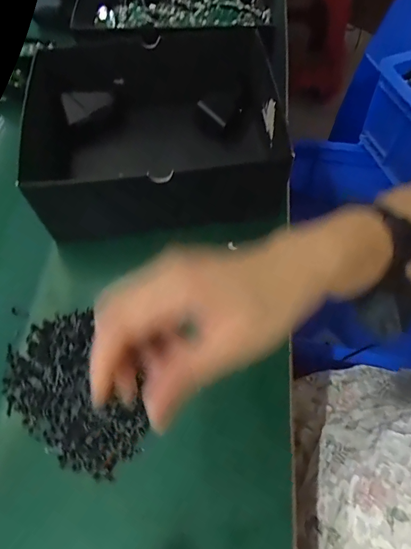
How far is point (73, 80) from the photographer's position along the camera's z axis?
424 mm

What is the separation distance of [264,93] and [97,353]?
386mm

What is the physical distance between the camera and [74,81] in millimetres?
425

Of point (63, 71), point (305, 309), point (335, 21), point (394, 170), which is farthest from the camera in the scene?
point (335, 21)

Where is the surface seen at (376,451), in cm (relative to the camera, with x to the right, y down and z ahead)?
(14.6, 15.1, 32.9)

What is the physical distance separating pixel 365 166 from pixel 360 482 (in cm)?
55.1

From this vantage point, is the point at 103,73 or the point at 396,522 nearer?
the point at 396,522

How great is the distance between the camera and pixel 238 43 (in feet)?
1.37

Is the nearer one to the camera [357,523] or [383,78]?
[357,523]

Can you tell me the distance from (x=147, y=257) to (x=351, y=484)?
0.27 metres

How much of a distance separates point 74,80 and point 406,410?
0.47 m

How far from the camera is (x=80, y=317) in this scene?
1.184ft

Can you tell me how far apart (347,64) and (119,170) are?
4.885 feet

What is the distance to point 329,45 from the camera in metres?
1.45

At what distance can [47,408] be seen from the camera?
0.32 metres

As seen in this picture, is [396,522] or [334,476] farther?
[334,476]

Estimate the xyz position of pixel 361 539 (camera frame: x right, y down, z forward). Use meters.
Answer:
(0.118, 0.201, 0.293)

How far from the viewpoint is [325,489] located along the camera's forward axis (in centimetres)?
34.2

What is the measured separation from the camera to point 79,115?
1.397 ft

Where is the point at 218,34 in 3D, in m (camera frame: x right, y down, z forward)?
(0.013, -0.254, 0.408)

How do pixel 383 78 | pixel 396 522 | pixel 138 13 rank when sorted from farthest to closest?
pixel 383 78
pixel 138 13
pixel 396 522

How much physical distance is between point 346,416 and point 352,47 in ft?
5.09

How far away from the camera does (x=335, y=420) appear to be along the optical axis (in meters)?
0.40
